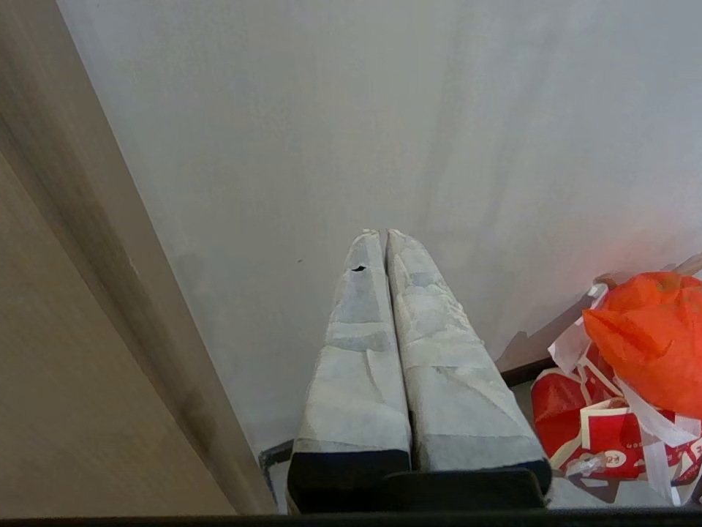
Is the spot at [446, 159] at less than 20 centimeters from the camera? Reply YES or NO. NO.
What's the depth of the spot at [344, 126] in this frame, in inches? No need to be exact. Roughly 15 inches.
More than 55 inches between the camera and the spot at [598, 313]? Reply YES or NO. NO.
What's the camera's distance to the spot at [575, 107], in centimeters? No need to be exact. Roughly 45 centimeters.
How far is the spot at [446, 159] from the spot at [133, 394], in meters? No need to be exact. Roughly 0.32 meters.
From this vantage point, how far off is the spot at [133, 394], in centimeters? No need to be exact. Roughly 26 centimeters.
